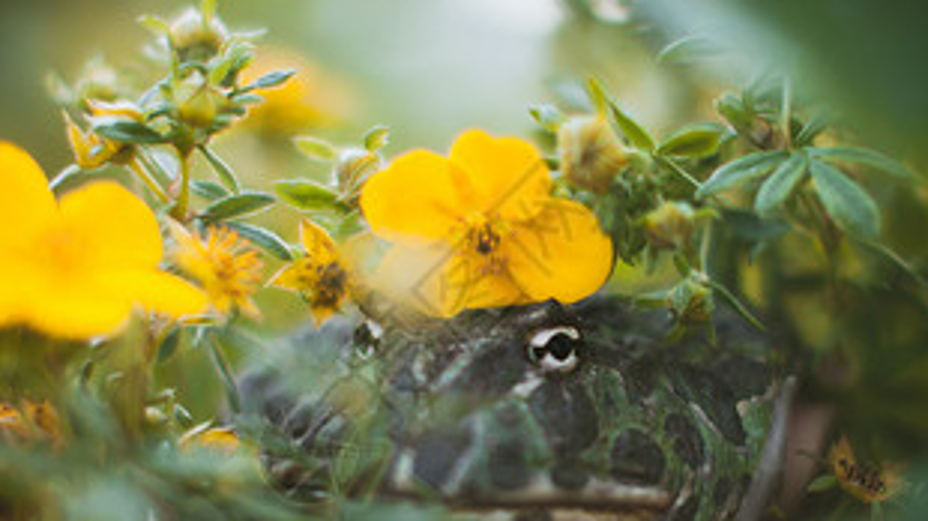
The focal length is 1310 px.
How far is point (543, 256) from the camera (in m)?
0.156
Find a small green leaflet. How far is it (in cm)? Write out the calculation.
Pixel: (740, 172)
Endpoints: (698, 190), (785, 154)
Apparent span = √((785 − 698)² + (190 − 154)²) = 94 px
True span ≈ 1.1 cm
Distance = focal length × true span / apparent span = 1310 × 1.1 / 94 = 15.3 cm
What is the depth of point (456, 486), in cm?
14.2
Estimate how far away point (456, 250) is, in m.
0.157
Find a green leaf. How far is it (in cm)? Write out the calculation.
Pixel: (860, 160)
Endpoints: (809, 151), (911, 172)
Apparent span = √((911 − 809)² + (172 − 151)²) = 104 px
True span ≈ 1.2 cm
Distance = focal length × true span / apparent span = 1310 × 1.2 / 104 = 15.1 cm
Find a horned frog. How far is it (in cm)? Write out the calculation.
Pixel: (543, 435)
Endpoints: (243, 381), (752, 471)
Apparent span = √((752 − 243)² + (471 − 381)²) = 517 px
True span ≈ 6.1 cm
Distance = focal length × true span / apparent span = 1310 × 6.1 / 517 = 15.5 cm
